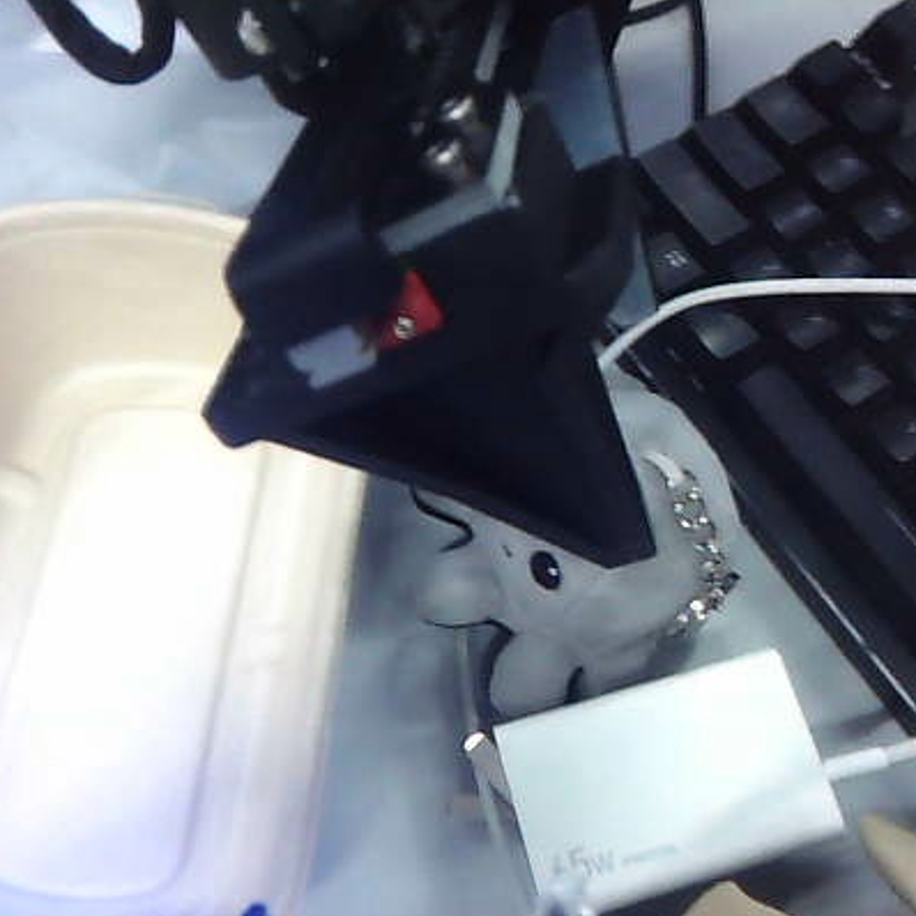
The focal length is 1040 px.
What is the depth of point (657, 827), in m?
0.22
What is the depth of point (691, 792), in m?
0.22
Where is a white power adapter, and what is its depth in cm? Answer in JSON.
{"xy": [657, 785], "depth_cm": 22.4}
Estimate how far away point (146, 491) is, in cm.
27.5
